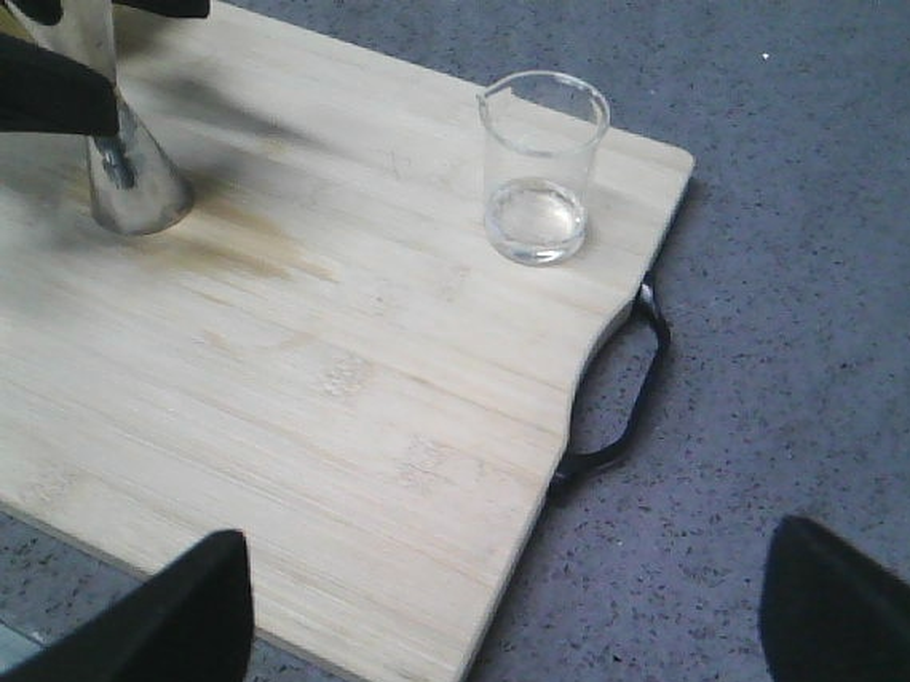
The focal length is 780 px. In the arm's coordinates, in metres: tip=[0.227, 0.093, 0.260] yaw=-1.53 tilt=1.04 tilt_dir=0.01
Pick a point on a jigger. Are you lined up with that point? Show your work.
Jigger: at (144, 195)
Going straight down, the gripper lands: below the image
Error right in the image ≈ -0.141 m
Error up in the image ≈ 0.204 m
Image right, in the arm's axes = (cos(yaw), sin(yaw)) = (cos(-1.53), sin(-1.53)) = (0.041, -0.999)
Image up, in the arm's axes = (-sin(yaw), cos(yaw)) = (0.999, 0.041)
Move = error right * image right + error up * image up = -0.141 * (0.041, -0.999) + 0.204 * (0.999, 0.041) = (0.198, 0.149) m
Goal = tip + move = (0.227, 0.093) + (0.198, 0.149) = (0.425, 0.242) m
Distance to move = sqrt(0.198^2 + 0.149^2) = 0.248 m
Lined up (within 0.02 m)? 0.248 >= 0.02, so no
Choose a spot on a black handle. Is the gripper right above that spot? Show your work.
Black handle: at (577, 463)
Going straight down, the gripper lands: below the image
Error right in the image ≈ 0.027 m
Error up in the image ≈ 0.098 m
Image right, in the arm's axes = (cos(yaw), sin(yaw)) = (cos(-1.53), sin(-1.53)) = (0.041, -0.999)
Image up, in the arm's axes = (-sin(yaw), cos(yaw)) = (0.999, 0.041)
Move = error right * image right + error up * image up = 0.027 * (0.041, -0.999) + 0.098 * (0.999, 0.041) = (0.099, -0.023) m
Goal = tip + move = (0.227, 0.093) + (0.099, -0.023) = (0.326, 0.070) m
Distance to move = sqrt(0.099^2 + (-0.023)^2) = 0.102 m
Lined up (within 0.02 m)? 0.102 >= 0.02, so no
